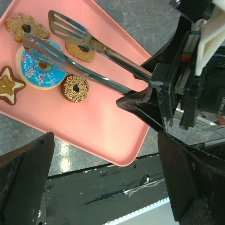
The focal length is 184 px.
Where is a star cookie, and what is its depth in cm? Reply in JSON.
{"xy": [3, 85], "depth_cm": 23.5}
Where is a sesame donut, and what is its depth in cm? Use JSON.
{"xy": [75, 88], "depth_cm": 28.6}
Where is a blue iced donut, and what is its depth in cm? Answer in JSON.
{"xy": [42, 68], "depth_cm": 24.6}
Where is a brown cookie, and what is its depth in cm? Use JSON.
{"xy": [25, 26], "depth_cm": 24.8}
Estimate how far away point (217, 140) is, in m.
0.546
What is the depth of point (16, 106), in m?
0.258
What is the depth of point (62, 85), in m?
0.280
